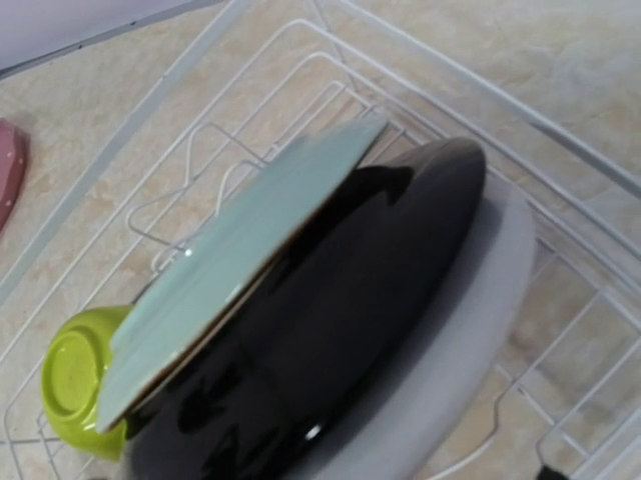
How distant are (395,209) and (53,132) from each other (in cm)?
53.3

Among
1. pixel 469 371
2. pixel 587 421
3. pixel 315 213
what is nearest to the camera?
pixel 469 371

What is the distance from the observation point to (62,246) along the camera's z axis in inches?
18.62

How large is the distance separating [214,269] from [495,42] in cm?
26.9

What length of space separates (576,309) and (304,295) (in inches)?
7.27

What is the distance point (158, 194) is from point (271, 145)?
0.379 feet

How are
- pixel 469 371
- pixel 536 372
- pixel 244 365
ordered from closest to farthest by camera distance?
pixel 469 371
pixel 244 365
pixel 536 372

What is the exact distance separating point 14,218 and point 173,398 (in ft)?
1.645

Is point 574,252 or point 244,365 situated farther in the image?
point 574,252

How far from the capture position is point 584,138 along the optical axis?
28.0 cm

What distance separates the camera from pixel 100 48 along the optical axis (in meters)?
0.566

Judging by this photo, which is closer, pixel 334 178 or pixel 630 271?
pixel 334 178

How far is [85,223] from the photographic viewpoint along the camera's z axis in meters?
0.466

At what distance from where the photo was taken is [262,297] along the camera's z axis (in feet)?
0.484

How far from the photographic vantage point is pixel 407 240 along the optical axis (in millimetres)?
139

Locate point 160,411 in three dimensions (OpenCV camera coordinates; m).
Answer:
(-0.046, 0.051, 0.146)

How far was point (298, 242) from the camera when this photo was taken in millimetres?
158

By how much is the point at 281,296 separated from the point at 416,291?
0.128 feet

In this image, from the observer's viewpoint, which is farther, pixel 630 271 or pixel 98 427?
pixel 630 271

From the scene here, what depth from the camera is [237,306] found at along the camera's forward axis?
0.151 meters

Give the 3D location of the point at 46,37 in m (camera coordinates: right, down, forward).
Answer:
(-0.375, -0.284, 0.636)

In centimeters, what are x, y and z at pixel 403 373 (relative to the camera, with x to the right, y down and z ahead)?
(2.1, 3.2, 11.8)

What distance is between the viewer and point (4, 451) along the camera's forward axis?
16.77 inches
